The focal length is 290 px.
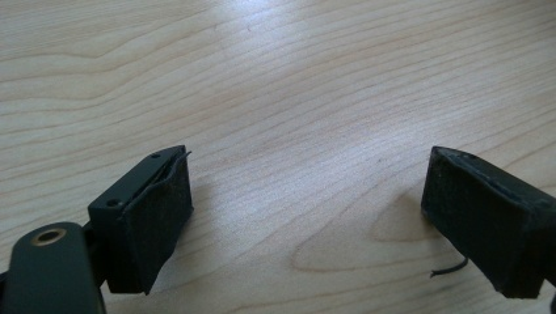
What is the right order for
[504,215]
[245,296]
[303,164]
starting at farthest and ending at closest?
[303,164]
[245,296]
[504,215]

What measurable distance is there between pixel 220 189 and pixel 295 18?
96 millimetres

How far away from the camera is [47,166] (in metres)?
0.109

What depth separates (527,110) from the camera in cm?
12.0

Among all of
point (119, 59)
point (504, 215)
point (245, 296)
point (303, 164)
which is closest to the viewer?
point (504, 215)

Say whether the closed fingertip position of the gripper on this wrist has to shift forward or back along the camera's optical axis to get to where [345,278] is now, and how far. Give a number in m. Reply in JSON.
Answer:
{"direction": "back", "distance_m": 0.023}

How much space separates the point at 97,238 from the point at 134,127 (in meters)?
0.065

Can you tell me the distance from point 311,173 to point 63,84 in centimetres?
11.7

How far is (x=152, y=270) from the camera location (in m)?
0.070

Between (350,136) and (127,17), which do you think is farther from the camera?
(127,17)

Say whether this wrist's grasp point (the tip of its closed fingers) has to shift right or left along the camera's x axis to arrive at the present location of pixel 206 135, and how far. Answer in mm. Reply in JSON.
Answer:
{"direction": "left", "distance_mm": 38}

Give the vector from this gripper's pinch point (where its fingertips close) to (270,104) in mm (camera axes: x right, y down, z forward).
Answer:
(-13, -30, 8)

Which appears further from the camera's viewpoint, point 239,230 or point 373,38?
point 373,38

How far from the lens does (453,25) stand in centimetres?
14.3

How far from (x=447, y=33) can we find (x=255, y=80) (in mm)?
99

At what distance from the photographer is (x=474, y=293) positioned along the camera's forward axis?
8.8 cm

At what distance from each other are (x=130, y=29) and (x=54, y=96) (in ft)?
0.156

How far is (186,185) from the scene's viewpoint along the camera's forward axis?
3.42 inches

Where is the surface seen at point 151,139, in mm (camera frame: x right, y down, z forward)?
(-51, -7, 114)

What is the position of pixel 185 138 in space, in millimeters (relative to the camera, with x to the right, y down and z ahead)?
(-37, -8, 115)

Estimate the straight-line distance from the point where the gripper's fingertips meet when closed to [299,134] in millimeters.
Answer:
17

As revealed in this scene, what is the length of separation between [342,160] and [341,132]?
1.2 centimetres

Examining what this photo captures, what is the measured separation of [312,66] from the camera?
0.428 ft

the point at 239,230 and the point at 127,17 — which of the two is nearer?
the point at 239,230

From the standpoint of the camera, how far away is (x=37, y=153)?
11.1 centimetres

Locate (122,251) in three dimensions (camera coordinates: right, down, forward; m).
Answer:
(-0.035, 0.021, 0.063)

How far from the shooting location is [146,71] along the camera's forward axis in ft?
0.424
